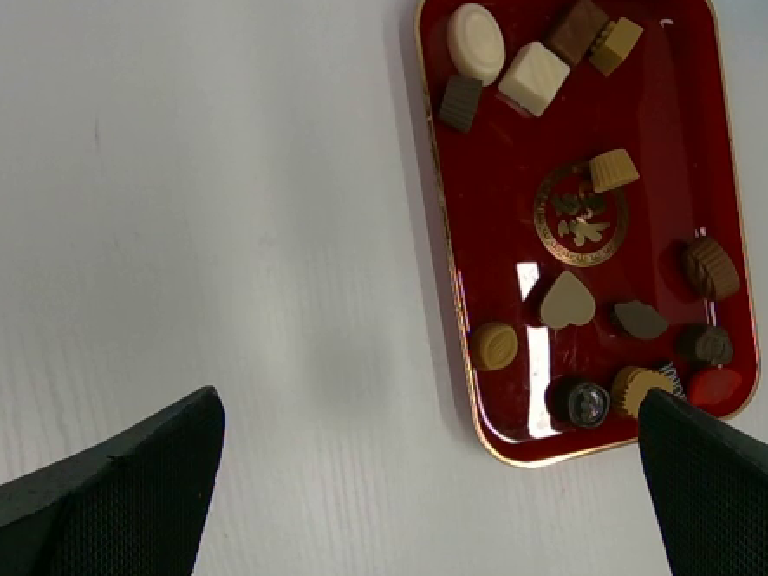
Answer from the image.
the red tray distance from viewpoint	0.368 meters
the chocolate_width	0.026 meters
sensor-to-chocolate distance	0.330 meters
